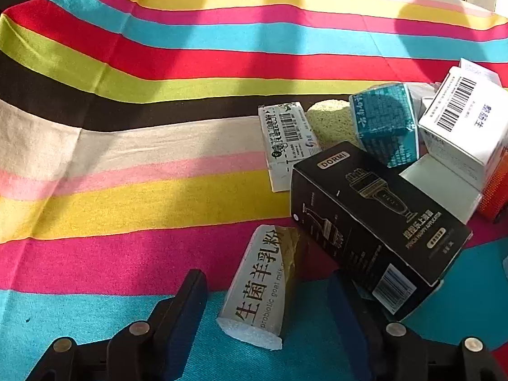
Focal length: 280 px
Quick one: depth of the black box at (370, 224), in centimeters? 10.2 cm
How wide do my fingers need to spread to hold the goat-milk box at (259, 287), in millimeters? 22 mm
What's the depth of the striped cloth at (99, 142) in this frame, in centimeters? 22.0 cm
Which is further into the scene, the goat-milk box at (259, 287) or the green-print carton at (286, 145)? the green-print carton
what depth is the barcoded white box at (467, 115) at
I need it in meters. 0.095 m
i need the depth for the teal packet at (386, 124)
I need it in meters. 0.113 m
